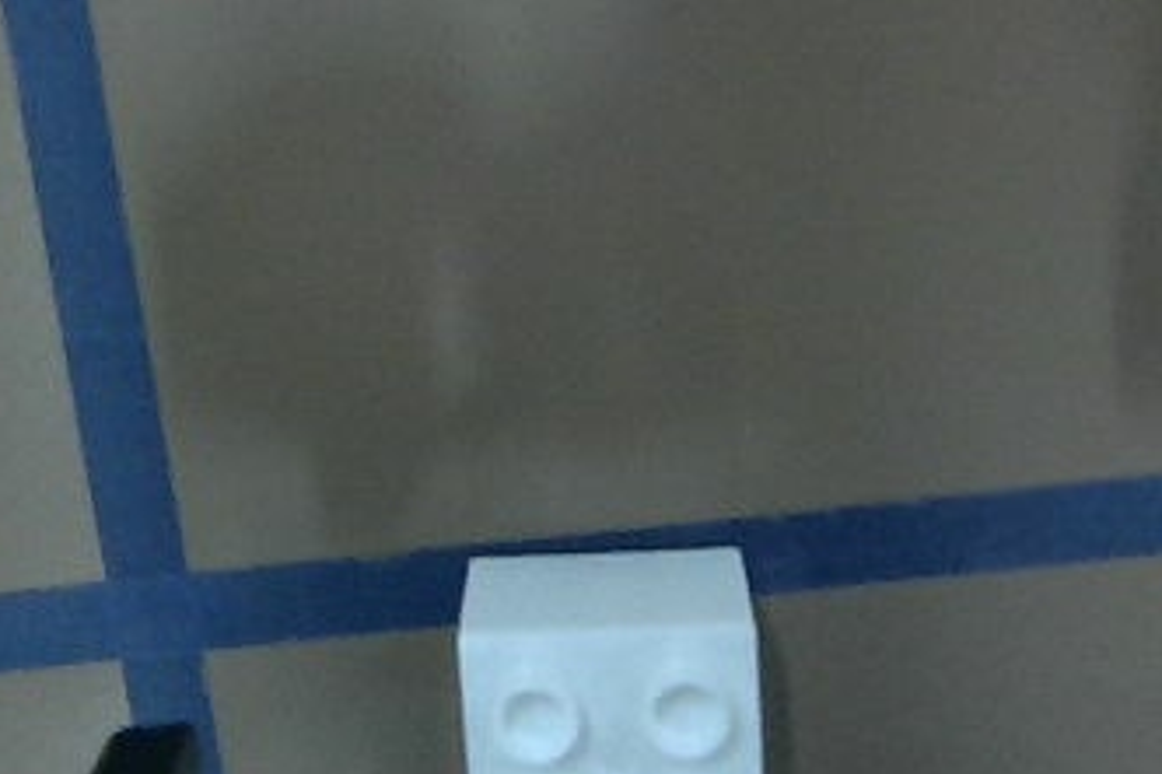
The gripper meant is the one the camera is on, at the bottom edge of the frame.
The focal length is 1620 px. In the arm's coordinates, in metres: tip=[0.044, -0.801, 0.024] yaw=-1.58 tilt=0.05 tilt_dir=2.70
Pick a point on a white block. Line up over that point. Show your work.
White block: pixel (607, 670)
Where the gripper would land: (680, 709)
Offset right in the picture ≈ -0.008 m
Offset up in the picture ≈ 0.005 m
Picture right, in the arm's axes = (cos(yaw), sin(yaw)) = (cos(-1.58), sin(-1.58)) = (-0.009, -1.000)
Picture up, in the arm's axes = (-sin(yaw), cos(yaw)) = (1.000, -0.009)
Move = offset right × picture right + offset up × picture up = -0.008 × (-0.009, -1.000) + 0.005 × (1.000, -0.009) = (0.005, 0.008) m
Target = tip + move = (0.044, -0.801) + (0.005, 0.008) = (0.049, -0.793) m
Length of the move = √(0.005² + 0.008²) = 0.009 m
Lined up before the move (within 0.02 m)? 0.009 < 0.02, so yes
